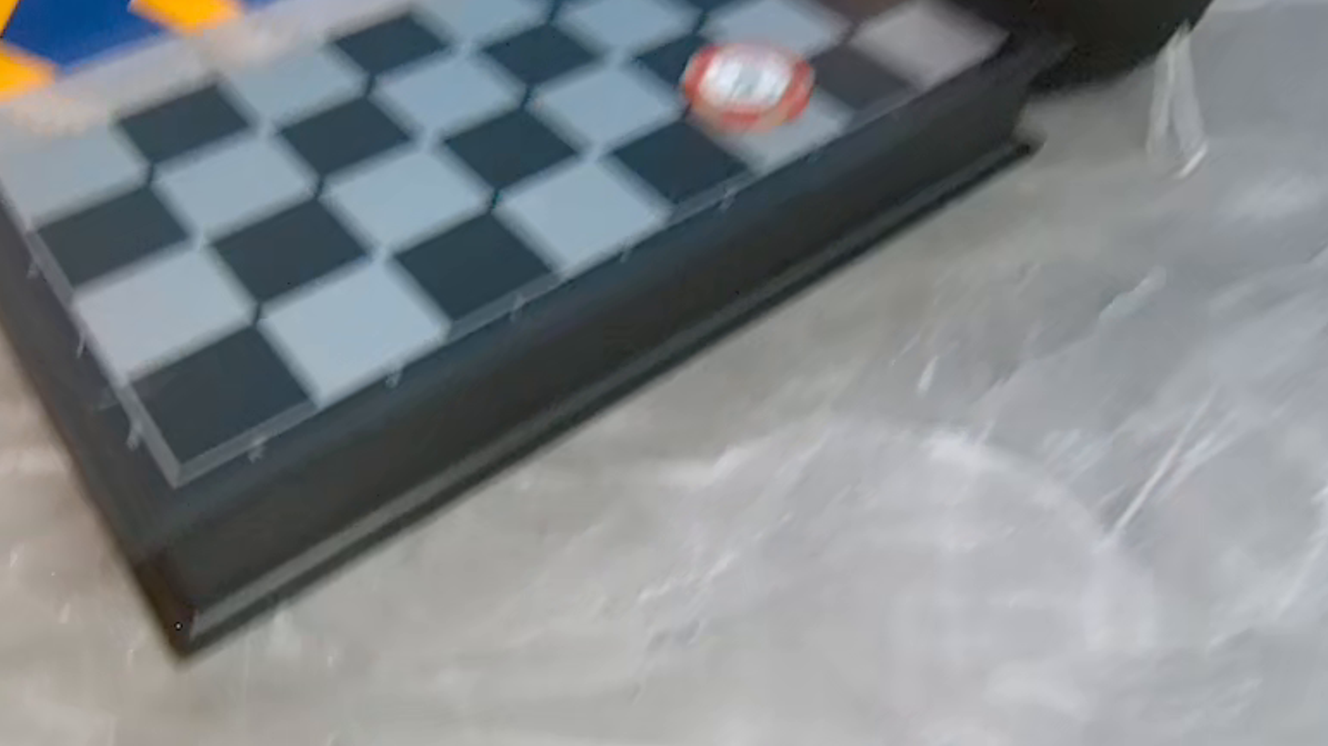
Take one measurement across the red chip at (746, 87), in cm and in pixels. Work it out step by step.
Real size ≈ 4.0 cm
Opposite edges: (682, 87), (812, 87)
Apparent size = 812 − 682 = 130 px
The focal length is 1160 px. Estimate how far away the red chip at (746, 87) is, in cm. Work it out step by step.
Distance from the camera = focal length × real size / apparent size = 1160 × 4.0 / 130 = 35.7 cm
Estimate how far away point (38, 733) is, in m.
0.255
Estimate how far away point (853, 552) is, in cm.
28.7
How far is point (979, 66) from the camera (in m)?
0.372
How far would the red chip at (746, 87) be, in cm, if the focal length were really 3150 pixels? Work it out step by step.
Distance from the camera = focal length × real size / apparent size = 3150 × 4.0 / 130 = 96.9 cm
